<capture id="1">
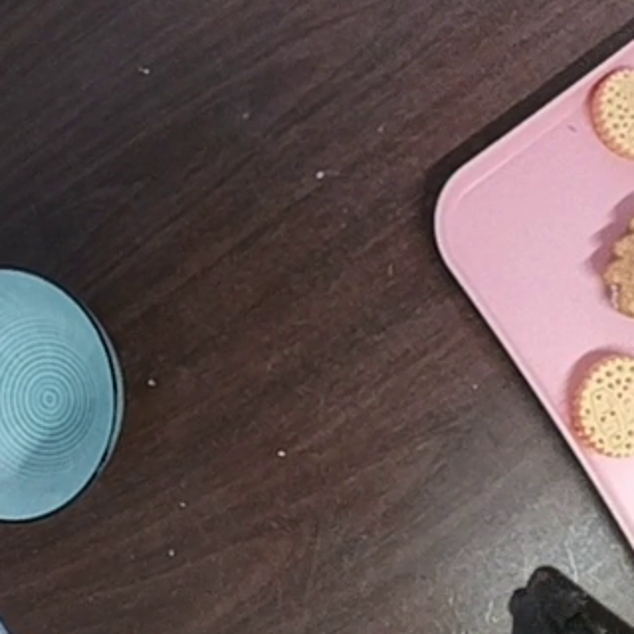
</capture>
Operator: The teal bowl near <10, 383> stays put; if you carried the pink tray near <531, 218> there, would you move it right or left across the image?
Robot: left
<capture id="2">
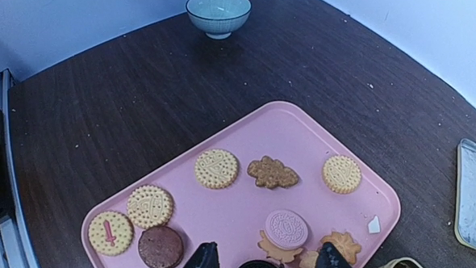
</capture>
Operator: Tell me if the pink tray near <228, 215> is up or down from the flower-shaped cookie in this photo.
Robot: down
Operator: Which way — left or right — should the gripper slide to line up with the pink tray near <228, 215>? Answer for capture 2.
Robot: left
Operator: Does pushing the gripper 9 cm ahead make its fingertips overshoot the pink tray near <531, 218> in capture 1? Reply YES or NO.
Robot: NO
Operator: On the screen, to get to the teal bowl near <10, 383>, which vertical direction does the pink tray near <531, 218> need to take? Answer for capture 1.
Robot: down
